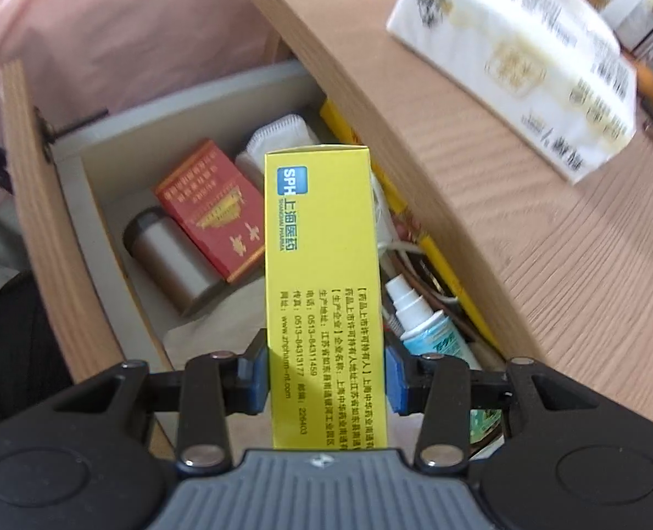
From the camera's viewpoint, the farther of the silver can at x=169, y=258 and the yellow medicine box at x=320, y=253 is the silver can.
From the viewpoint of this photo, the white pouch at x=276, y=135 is 316 mm away.
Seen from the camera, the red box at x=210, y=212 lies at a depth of 305 mm.
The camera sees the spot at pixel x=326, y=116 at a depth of 328 mm.
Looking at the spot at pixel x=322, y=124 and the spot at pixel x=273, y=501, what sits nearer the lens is the spot at pixel x=273, y=501.
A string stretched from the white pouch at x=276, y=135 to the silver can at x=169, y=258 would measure 129 mm.
